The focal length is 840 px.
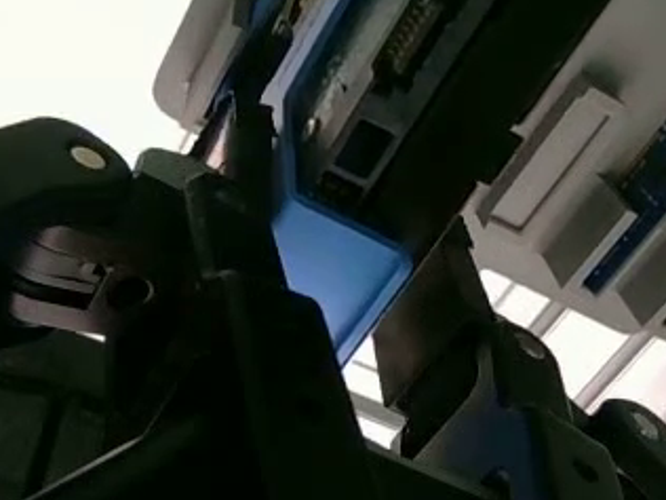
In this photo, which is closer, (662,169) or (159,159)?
(159,159)

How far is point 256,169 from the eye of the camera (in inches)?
5.01

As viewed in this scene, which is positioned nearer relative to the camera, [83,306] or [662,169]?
[83,306]

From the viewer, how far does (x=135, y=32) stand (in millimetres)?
263

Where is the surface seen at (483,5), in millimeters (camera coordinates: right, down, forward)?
(19, -31, 106)

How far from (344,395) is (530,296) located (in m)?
0.25

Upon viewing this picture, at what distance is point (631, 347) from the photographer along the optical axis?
34.5cm

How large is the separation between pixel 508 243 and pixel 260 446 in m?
0.24

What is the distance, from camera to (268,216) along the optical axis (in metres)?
0.12

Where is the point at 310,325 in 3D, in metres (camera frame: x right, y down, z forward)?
(-0.003, 0.008, 0.092)

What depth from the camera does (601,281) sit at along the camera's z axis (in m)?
0.28

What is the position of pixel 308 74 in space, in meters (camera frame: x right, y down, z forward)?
(-0.004, -0.029, 0.137)

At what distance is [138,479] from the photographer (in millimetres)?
74

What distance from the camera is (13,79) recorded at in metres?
0.27

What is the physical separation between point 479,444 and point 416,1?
5.8cm

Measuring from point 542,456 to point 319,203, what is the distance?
0.04 m

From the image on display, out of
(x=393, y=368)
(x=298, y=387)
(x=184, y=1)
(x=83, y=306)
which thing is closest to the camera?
(x=298, y=387)

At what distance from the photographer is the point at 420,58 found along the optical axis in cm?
11.0

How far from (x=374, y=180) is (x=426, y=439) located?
0.04m

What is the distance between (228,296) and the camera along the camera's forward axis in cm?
9.0

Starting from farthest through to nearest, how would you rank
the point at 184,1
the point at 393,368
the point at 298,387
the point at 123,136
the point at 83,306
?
the point at 123,136, the point at 184,1, the point at 393,368, the point at 83,306, the point at 298,387

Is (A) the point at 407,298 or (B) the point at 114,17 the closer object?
(A) the point at 407,298
